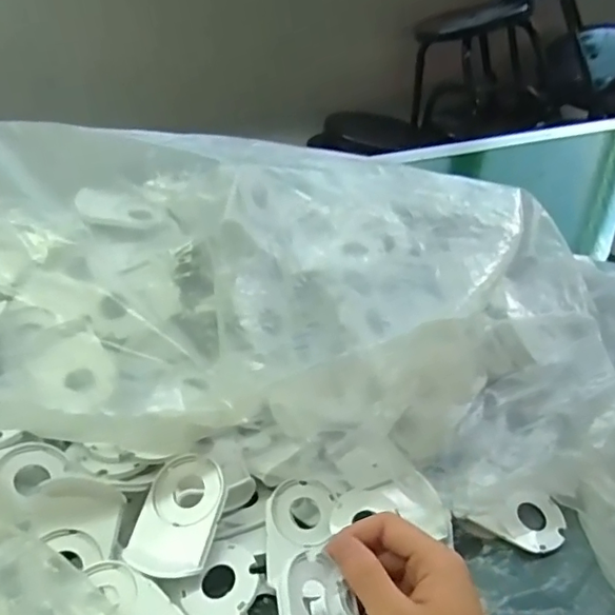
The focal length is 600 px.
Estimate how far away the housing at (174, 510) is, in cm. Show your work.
Edges: (206, 457), (154, 578)
Physical size: about 9.1 cm
Apparent size = sqrt((206 - 154)^2 + (578 - 457)^2) = 132 px
Distance = focal length * physical size / apparent size = 600 * 9.1 / 132 = 41.4 cm
